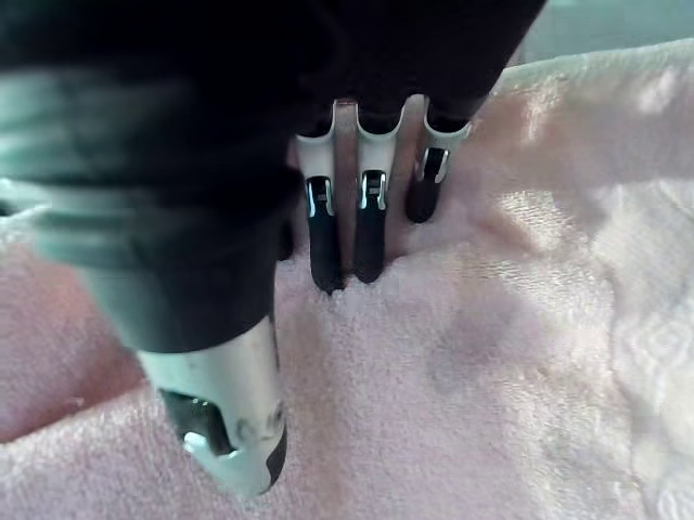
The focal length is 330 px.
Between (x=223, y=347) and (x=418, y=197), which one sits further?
(x=418, y=197)

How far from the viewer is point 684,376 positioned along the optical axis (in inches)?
5.87

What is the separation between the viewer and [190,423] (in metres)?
0.07

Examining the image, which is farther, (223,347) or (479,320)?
(479,320)

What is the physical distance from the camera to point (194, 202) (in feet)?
0.16

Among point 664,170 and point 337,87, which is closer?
point 337,87

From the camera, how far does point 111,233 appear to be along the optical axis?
49 millimetres

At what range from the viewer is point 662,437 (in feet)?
0.48

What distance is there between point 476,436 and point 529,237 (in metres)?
0.10

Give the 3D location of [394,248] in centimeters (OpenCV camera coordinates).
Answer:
(2.7, -1.1, 15.8)

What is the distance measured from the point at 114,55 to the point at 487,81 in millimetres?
75

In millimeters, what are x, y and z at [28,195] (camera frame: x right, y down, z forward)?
(-100, -24, 105)

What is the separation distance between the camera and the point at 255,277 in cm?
6.3

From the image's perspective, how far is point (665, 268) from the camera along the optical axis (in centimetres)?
15.7

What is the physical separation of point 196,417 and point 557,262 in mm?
166

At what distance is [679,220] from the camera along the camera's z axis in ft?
0.53

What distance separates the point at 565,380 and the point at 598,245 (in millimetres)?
69

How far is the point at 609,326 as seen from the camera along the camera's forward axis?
15.6cm

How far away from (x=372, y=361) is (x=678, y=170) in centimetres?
18.2

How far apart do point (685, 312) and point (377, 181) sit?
0.537 ft

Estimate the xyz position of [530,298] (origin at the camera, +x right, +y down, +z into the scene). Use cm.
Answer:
(8.9, 1.3, 15.3)
